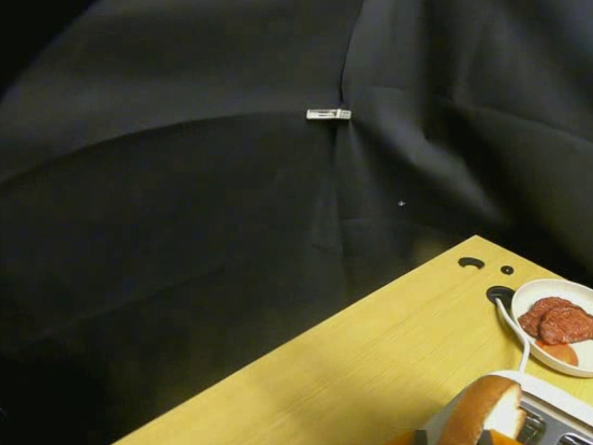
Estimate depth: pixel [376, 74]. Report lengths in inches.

25.9 inches

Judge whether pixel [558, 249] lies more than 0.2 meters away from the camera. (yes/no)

yes

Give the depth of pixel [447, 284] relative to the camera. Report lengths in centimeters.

48.9 centimeters

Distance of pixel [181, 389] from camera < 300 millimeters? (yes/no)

no

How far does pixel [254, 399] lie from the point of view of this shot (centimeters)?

33.3 centimeters

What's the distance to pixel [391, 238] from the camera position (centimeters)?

80.8 centimeters

